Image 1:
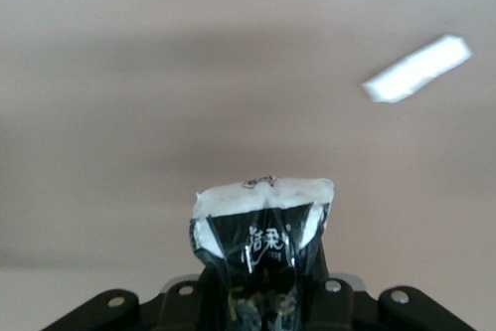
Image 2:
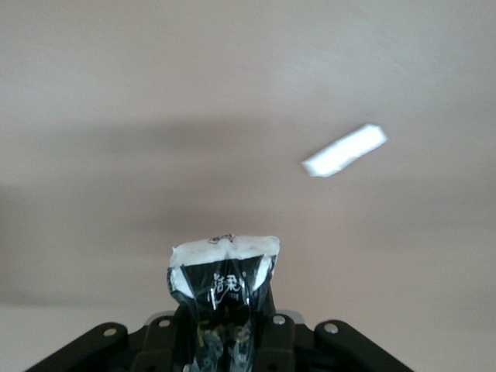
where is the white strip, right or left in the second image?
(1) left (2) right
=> (2)
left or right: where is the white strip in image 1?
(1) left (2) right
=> (2)
